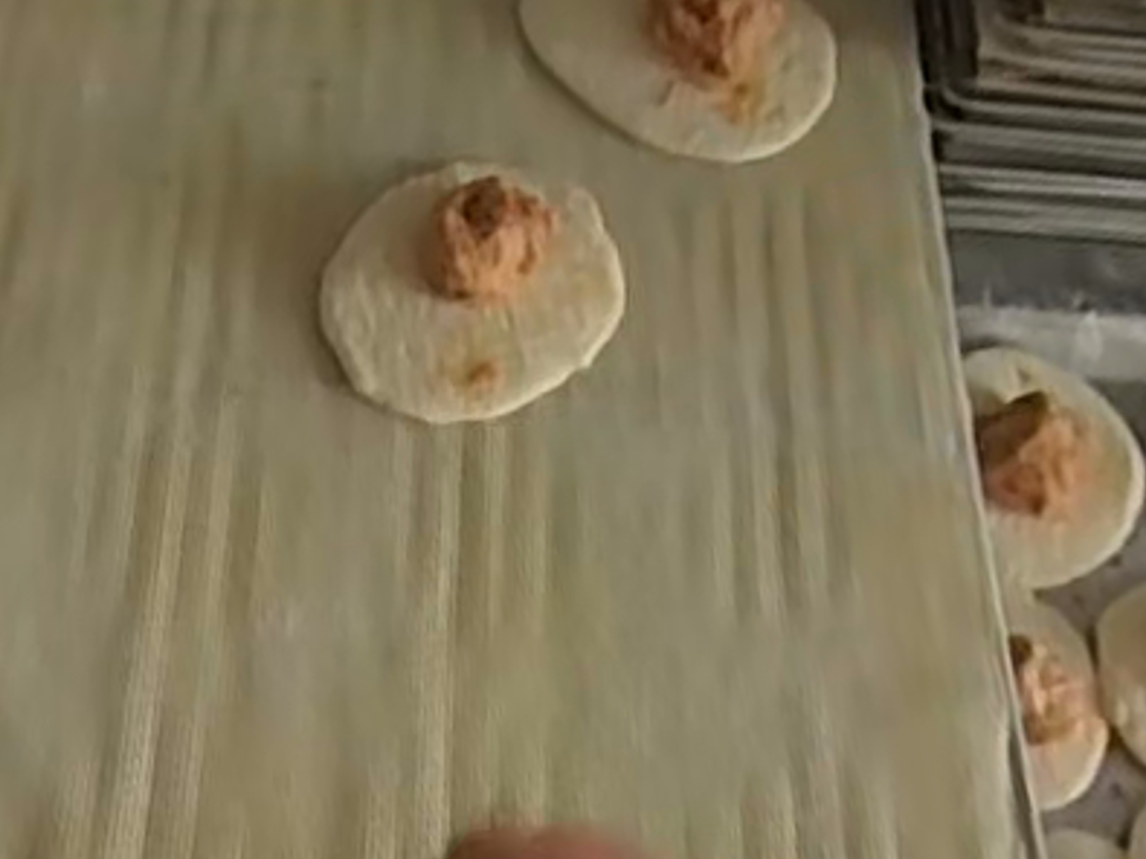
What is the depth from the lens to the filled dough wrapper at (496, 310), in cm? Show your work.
Edges: (317, 293), (627, 293)
Real size across the line of sight ~ 9.9 cm
Size in the image = 627 - 317 = 310 px
Focal length ~ 1780 px
Depth = focal length * real size / size in the image = 1780 * 9.9 / 310 = 56.8 cm
